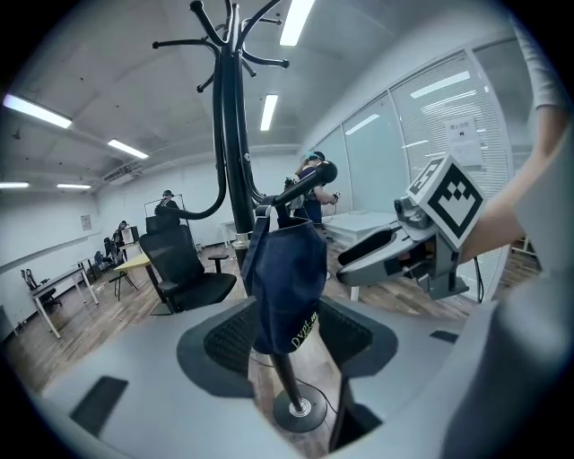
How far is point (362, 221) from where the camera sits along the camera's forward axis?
130.0cm

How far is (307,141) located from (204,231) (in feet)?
13.340

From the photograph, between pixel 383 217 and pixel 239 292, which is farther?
pixel 239 292

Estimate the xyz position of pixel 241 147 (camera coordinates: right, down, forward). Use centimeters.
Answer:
(-6.4, -11.5, 16.8)

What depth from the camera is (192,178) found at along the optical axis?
3.588 meters

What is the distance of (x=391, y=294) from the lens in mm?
1240

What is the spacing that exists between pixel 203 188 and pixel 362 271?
15.292 ft

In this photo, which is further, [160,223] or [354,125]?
[354,125]

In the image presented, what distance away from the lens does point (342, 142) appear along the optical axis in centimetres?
213.4

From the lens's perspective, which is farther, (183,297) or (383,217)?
(383,217)

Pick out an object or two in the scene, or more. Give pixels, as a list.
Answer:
- cap (287, 278)

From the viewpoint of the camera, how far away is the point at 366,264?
140 millimetres

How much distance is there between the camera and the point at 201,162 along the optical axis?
357.1cm

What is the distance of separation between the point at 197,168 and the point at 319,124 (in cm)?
371.3

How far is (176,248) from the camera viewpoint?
1059 mm

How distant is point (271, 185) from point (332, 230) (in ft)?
10.747

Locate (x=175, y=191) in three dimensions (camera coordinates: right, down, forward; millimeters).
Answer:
(-3551, -1211, 3501)

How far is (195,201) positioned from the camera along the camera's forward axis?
12.172ft
